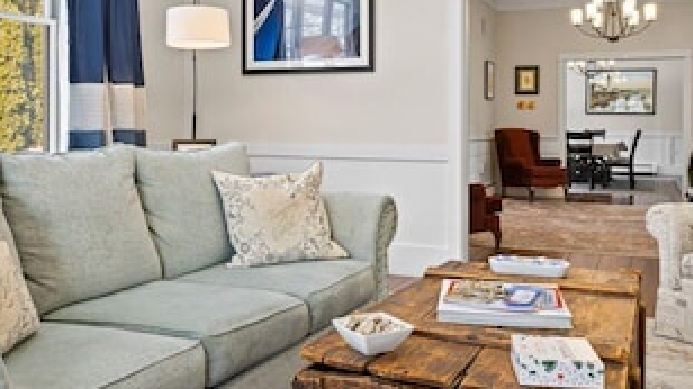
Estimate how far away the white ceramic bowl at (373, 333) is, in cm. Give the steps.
Endpoints: (333, 327), (414, 327)
Physical size ~ 16.0 cm
Apparent size = 414 - 333 = 81 px
Focal length ~ 680 px
Depth = focal length * physical size / apparent size = 680 * 16.0 / 81 = 134.3 cm
